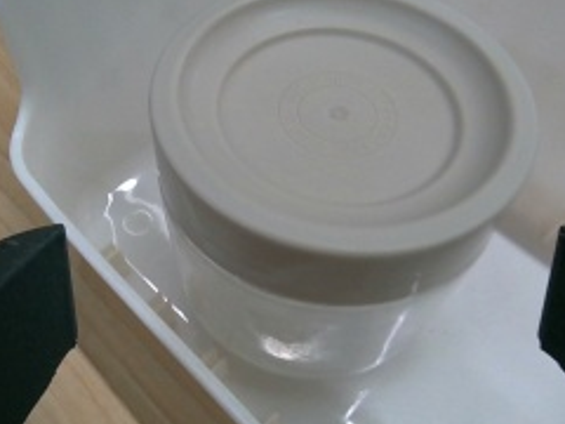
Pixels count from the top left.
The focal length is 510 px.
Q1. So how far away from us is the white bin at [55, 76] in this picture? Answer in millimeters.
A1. 151 mm

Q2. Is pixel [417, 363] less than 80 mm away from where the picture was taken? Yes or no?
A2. no

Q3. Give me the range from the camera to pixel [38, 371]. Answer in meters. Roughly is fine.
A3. 0.08 m

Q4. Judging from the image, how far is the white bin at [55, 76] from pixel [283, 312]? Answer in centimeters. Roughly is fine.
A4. 10 cm

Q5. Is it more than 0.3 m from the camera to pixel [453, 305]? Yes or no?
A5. no

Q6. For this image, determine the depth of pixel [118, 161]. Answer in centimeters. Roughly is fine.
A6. 19 cm

